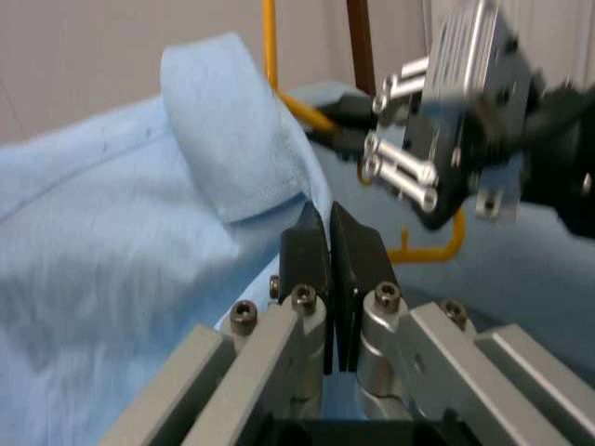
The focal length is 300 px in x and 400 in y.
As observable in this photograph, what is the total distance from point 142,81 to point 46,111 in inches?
6.63

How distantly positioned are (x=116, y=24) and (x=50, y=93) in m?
0.151

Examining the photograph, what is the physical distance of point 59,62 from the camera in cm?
53.9

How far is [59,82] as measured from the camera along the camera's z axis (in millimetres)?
545

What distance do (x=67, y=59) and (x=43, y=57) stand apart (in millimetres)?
34

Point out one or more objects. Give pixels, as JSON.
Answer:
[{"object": "fabric", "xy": [139, 214]}, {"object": "hanger", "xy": [434, 251]}]

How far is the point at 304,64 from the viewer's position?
0.795 m

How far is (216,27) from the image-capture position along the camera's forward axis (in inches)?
26.36

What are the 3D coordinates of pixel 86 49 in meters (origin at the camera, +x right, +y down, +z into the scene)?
(-0.384, -0.245, 0.557)

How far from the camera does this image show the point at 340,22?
834mm

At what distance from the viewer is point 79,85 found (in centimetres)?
56.0

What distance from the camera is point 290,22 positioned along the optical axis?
0.756m

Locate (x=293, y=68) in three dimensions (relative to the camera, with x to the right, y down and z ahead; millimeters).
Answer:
(-1, -305, 781)

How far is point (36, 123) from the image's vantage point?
53.7cm
